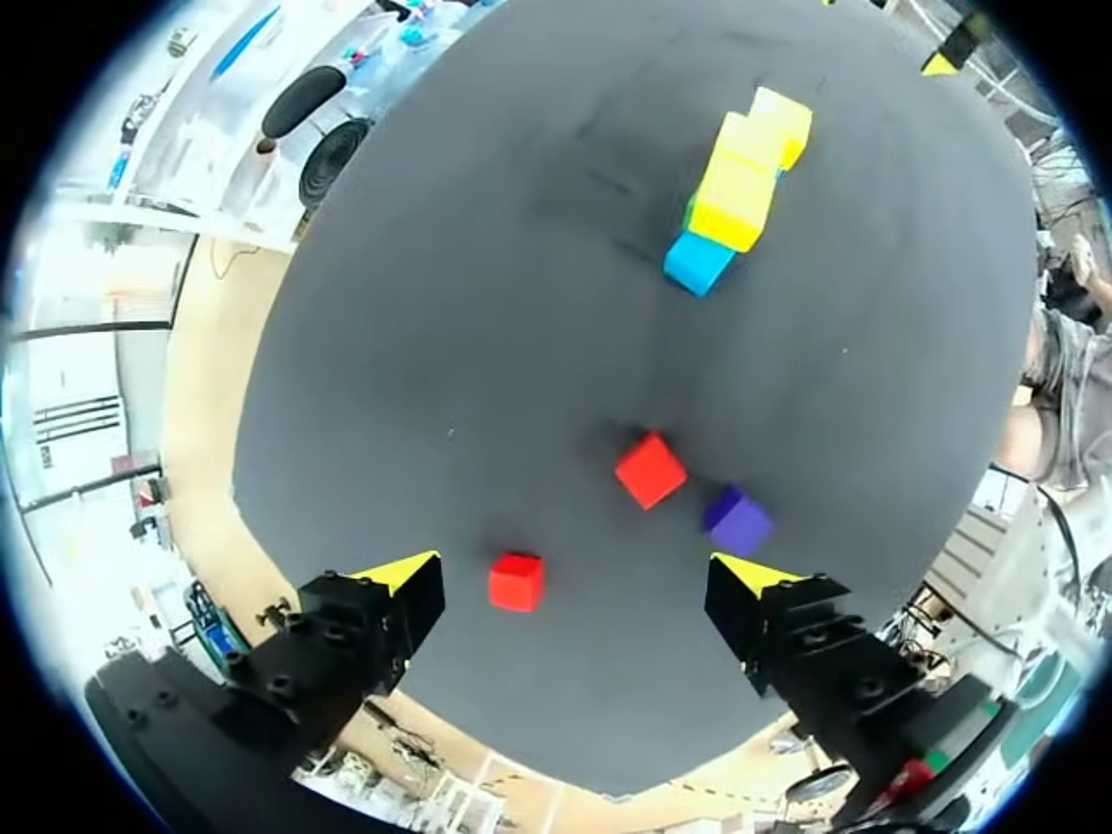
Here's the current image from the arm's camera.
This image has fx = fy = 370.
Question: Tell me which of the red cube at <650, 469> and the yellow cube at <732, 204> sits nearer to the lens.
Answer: The yellow cube

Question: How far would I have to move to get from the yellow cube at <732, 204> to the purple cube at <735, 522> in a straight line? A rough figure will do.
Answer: 7 in

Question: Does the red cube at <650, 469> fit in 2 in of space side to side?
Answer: Yes

